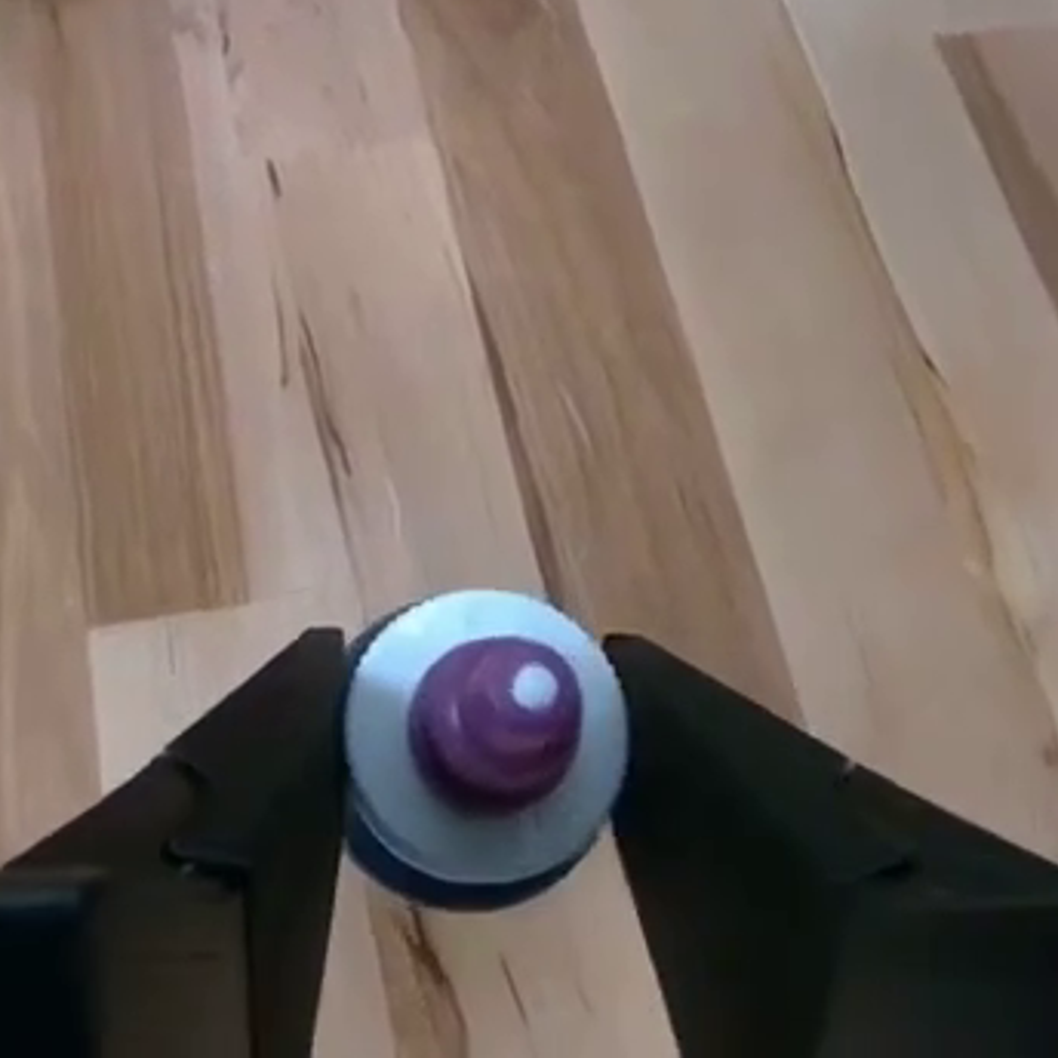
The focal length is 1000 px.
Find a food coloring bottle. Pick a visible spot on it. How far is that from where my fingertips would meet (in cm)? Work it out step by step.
Where the fingertips would meet: pixel (497, 686), depth: about 11.0 cm
Food coloring bottle: pixel (484, 730), depth: about 8.2 cm
Ahead = object depth - fingertip depth = 8.2 - 11.0 = -2.8 cm
Right of the fingertips: about -0.4 cm
Down from the fingertips: about -0.1 cm
Total distance = sqrt(ahead^2 + right^2 + down^2) = sqrt((-2.8)^2 + (-0.4)^2 + (-0.1)^2) = 2.8 cm
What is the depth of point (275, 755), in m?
0.075
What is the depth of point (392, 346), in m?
0.212
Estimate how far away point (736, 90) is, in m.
0.240
